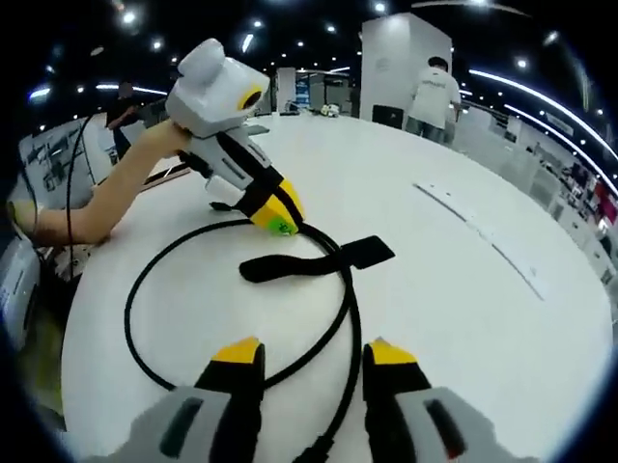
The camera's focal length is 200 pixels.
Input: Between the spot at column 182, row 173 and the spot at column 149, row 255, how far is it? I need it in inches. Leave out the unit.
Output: 10.8
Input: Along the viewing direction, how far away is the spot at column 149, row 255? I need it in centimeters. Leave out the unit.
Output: 18.2
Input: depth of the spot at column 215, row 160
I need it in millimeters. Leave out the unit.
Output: 145
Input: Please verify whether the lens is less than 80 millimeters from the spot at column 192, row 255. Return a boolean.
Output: false
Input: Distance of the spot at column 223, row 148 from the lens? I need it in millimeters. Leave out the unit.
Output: 165
